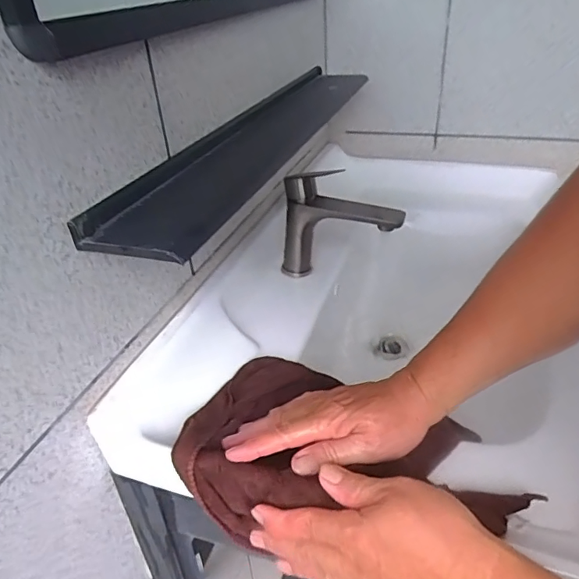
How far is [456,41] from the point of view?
2.890 ft

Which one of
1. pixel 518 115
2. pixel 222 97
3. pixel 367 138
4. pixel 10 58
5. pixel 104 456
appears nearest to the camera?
pixel 10 58

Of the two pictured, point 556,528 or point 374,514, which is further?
point 556,528

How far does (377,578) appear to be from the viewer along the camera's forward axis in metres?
0.326

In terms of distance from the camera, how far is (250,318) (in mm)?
682

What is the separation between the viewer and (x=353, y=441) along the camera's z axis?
40.5cm

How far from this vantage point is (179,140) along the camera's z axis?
0.532 meters

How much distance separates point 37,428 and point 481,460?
38.8 cm

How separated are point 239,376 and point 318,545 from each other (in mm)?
229

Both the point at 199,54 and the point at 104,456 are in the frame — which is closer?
the point at 104,456

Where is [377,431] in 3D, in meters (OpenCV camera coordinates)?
(0.071, 0.115, 0.399)

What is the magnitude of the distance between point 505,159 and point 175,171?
0.704 m

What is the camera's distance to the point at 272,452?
0.421 m

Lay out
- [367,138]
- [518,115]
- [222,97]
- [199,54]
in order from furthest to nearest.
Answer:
[367,138]
[518,115]
[222,97]
[199,54]

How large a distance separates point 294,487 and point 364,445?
65mm

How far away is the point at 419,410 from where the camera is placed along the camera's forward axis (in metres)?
0.414

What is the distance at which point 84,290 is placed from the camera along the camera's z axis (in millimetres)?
421

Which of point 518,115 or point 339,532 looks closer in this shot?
point 339,532

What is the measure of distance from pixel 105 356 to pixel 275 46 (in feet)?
1.692

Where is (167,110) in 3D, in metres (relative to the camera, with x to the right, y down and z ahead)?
(-0.124, -0.183, 0.503)

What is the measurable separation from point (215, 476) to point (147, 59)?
37.7 centimetres

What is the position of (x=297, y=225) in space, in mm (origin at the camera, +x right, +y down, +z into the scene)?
(12, -92, 708)

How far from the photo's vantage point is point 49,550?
1.402ft
